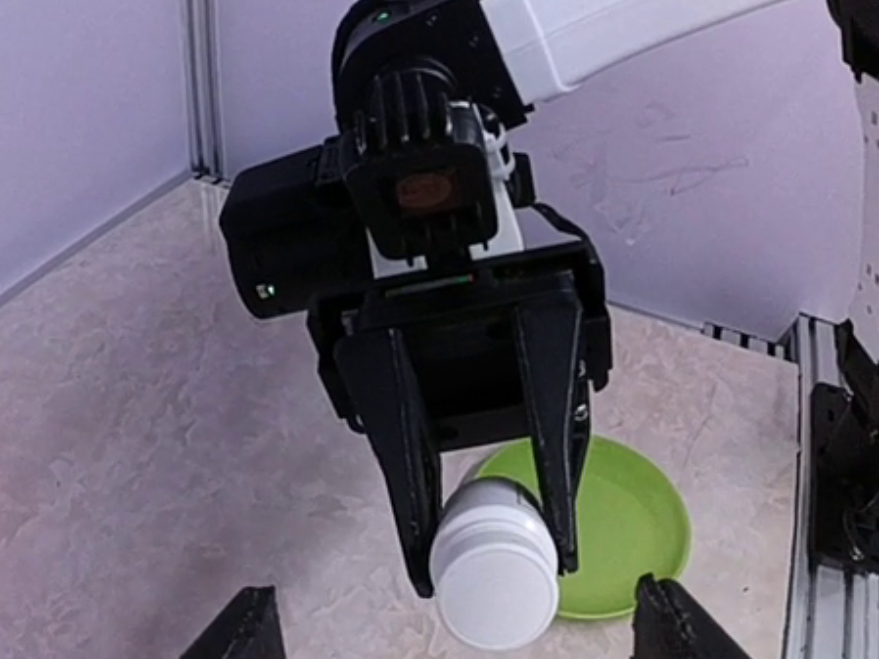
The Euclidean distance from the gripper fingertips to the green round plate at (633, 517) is 15 in.
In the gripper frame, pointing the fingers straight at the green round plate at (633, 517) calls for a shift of 5 in to the right and 10 in down.
